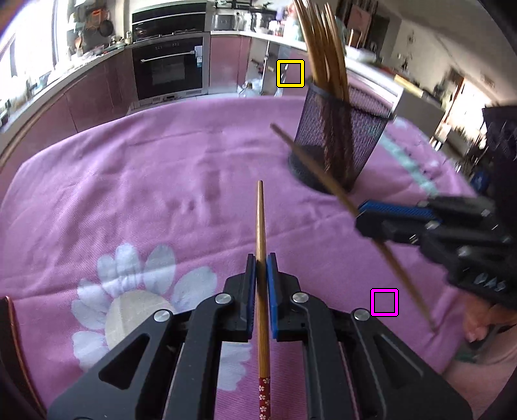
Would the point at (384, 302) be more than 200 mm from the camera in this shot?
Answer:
No.
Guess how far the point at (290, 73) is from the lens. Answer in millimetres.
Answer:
Its depth is about 1080 mm.
